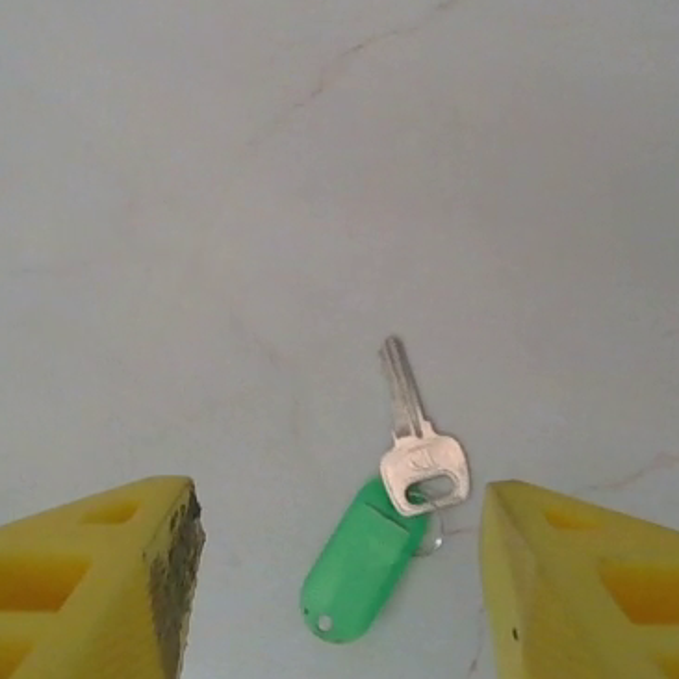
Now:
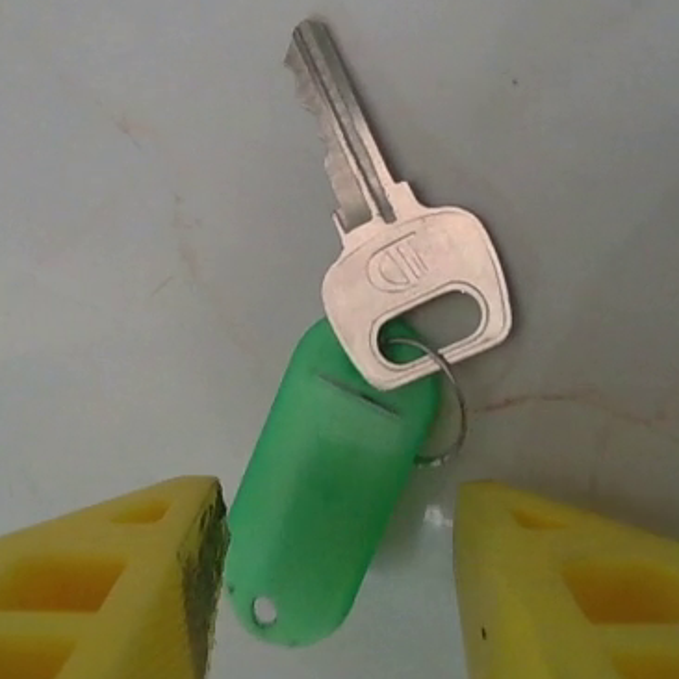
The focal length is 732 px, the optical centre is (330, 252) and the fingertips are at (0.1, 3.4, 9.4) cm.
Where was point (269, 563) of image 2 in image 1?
[335, 596]
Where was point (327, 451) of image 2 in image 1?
[370, 543]
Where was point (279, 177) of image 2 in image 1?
[363, 404]
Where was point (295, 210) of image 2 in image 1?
[370, 422]
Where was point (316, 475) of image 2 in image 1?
[366, 553]
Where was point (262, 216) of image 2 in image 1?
[350, 422]
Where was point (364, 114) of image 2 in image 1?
[414, 386]
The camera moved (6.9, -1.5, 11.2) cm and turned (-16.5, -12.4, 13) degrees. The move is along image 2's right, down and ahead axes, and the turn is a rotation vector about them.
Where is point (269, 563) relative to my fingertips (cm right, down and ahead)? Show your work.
Match in image 1: (335, 596)
Lens distortion: small
With the camera's turn undone = (335, 596) rotated by (16.5, 12.4, -13) degrees = (540, 345)
Disparity in x = 540 - 269 = 271 px
Pixels from centre = 540 - 330 = 210 px
Depth = (focal length * move right - pixels from centre * move ahead) / disparity = (732 * 6.9 - 210 * 11.2) / 271 = (5050.8 - 2352) / 271 = 2698.8 / 271 = 10.0 cm
Right of the camera = (x - centre x) * depth / focal length = (269 - 330) * 10.0 / 732 = -0.8 cm
Down from the camera = (y - centre y) * depth / focal length = (563 - 252) * 10.0 / 732 = 4.2 cm
Offset = (right, down, depth) - fingertips = (-0.8, 4.2, 10.0) - (0.1, 3.4, 9.4) = (-0.9, 0.8, 0.6) cm
Would closing now pinch that exact spot? maybe
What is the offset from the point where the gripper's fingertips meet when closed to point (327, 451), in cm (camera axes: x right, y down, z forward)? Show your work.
Match in image 1: (370, 543)
Lens distortion: small
With the camera's turn undone = (370, 543) rotated by (16.5, 12.4, -13) degrees = (565, 293)
Disparity in x = 565 - 327 = 238 px
Pixels from centre = 565 - 330 = 235 px
Depth = (focal length * move right - pixels from centre * move ahead) / disparity = (732 * 6.9 - 235 * 11.2) / 238 = (5050.8 - 2632) / 238 = 2418.8 / 238 = 10.2 cm
Right of the camera = (x - centre x) * depth / focal length = (327 - 330) * 10.2 / 732 = 0.0 cm
Down from the camera = (y - centre y) * depth / focal length = (451 - 252) * 10.2 / 732 = 2.8 cm
Offset = (right, down, depth) - fingertips = (0.0, 2.8, 10.2) - (0.1, 3.4, 9.4) = (-0.1, -0.6, 0.8) cm
Would closing now pinch that exact spot? maybe
